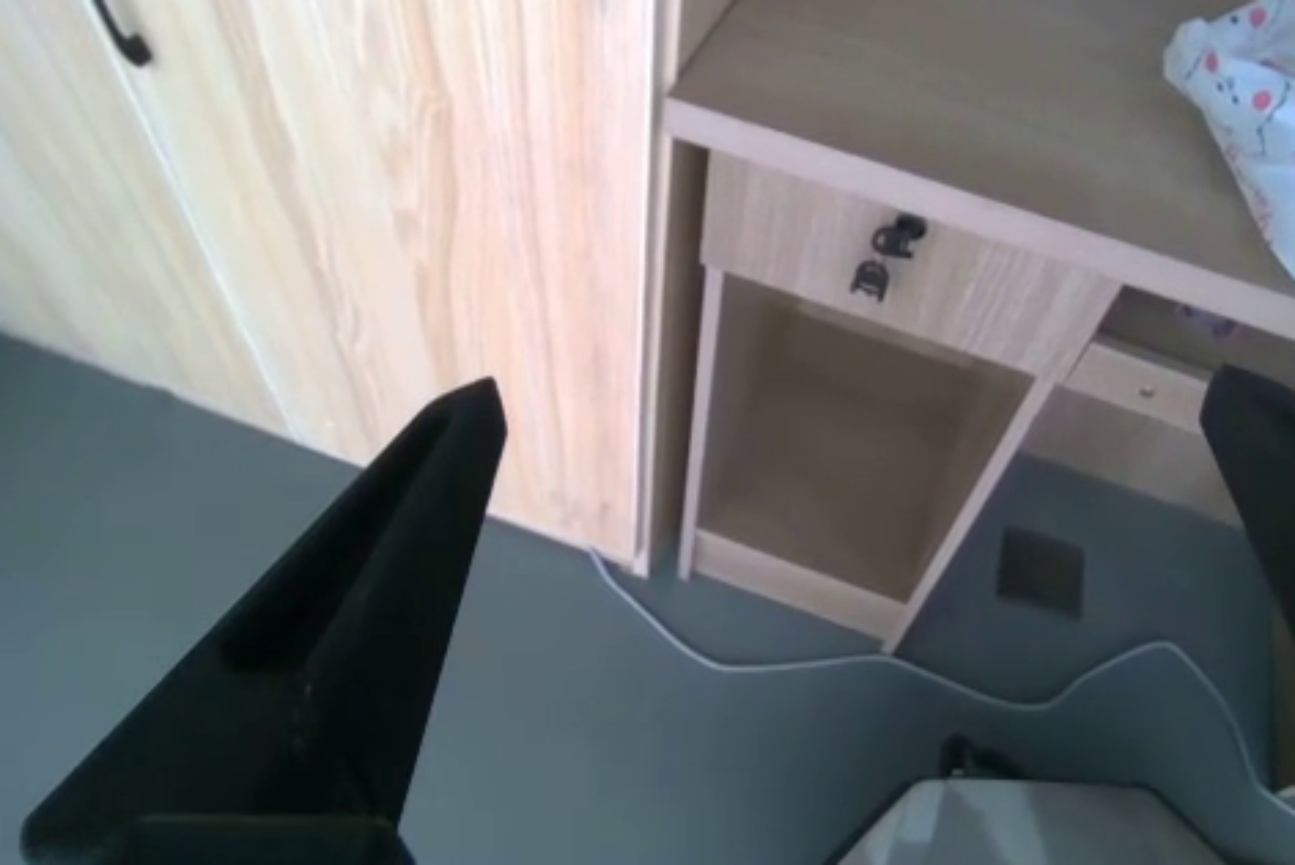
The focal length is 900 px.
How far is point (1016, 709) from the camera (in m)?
1.06
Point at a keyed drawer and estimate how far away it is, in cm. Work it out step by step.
Location: (969, 297)
Edge pixels: (708, 207), (1062, 324)
Apparent size = √((1062 − 708)² + (324 − 207)²) = 373 px
Real size ≈ 26.1 cm
Depth = focal length × real size / apparent size = 900 × 26.1 / 373 = 63.0 cm
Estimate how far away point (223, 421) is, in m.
1.16
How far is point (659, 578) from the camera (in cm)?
111.2
